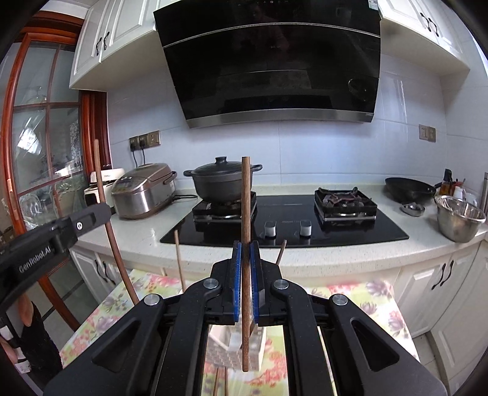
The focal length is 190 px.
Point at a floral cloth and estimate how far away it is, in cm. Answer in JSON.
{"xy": [373, 297], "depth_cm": 35.3}
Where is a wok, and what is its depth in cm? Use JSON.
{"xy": [405, 190], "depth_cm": 62.0}
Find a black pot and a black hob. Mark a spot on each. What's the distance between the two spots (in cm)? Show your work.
Black pot: pixel (217, 182), depth ≈ 61.1 cm
Black hob: pixel (292, 213), depth ≈ 67.9 cm
Gap across the image ≈ 28.5 cm
Depth gap = 67.9 − 61.1 = 6.8 cm
Total distance = √(gap across the image² + depth gap²) = √(28.5² + 6.8²) = 29.3 cm
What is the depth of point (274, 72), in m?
0.610
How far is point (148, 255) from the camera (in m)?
0.484
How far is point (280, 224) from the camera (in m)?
0.609
